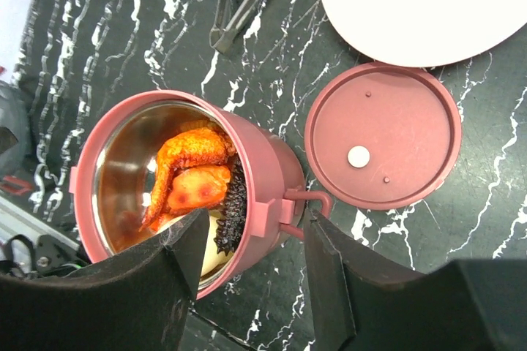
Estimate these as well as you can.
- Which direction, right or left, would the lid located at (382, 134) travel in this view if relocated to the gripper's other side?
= left
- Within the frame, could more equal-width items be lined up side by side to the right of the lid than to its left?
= no
